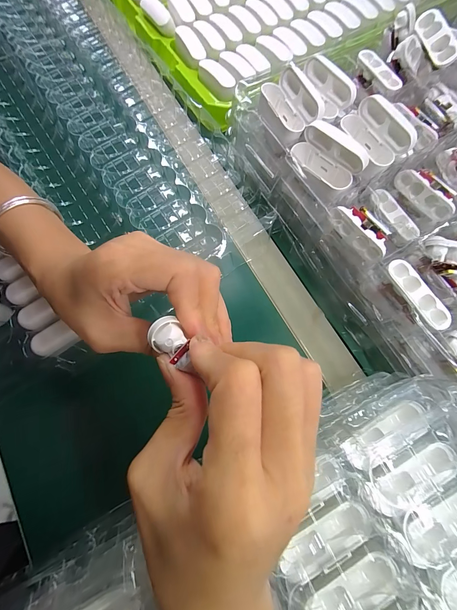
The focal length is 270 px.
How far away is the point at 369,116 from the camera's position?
0.842 ft

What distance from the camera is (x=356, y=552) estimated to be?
0.626 ft

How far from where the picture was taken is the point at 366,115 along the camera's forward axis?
258mm

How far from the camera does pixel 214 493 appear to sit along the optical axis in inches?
3.60

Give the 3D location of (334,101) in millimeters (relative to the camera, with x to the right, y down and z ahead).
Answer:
(107, -208, 264)

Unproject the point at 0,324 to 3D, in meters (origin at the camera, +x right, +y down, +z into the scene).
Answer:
(-0.239, 0.019, 0.281)

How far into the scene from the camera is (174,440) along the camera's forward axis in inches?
5.05

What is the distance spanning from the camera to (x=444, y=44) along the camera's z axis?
0.848ft

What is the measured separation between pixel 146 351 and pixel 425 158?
343 millimetres

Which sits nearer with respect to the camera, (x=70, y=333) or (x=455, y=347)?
(x=455, y=347)

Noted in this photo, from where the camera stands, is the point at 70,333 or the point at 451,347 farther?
the point at 70,333

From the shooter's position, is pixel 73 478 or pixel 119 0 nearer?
pixel 73 478

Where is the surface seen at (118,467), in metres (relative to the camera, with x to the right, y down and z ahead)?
(-0.113, 0.163, 0.289)

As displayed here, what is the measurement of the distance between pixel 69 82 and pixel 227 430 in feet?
1.63

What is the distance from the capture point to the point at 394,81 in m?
0.28

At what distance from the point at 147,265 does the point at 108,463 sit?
0.817 feet

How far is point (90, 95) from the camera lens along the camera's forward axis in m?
0.35

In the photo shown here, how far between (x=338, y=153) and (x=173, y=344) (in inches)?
9.07

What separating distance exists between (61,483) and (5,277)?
0.21 m

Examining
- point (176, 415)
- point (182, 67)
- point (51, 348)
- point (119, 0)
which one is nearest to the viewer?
point (176, 415)

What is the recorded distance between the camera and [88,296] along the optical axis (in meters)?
0.15

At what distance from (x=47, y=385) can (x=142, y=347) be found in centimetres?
20.3

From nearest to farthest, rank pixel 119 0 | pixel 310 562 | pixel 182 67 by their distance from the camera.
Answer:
pixel 310 562 → pixel 182 67 → pixel 119 0
